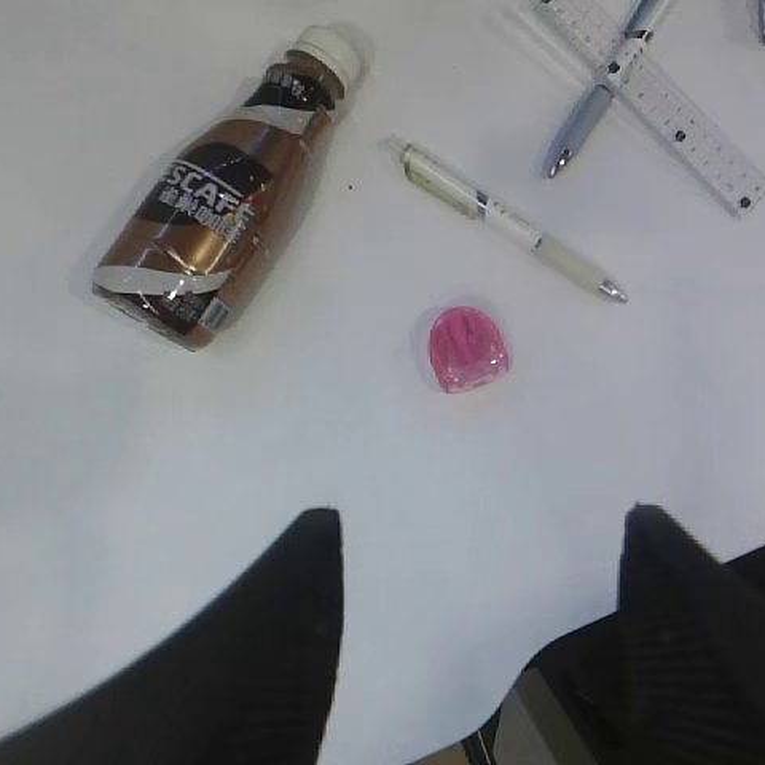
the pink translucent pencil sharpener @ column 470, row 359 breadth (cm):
3.6
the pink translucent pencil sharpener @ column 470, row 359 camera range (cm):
38.7
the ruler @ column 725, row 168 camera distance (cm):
42.3
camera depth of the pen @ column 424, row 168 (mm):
404
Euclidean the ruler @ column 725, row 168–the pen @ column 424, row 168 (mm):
162
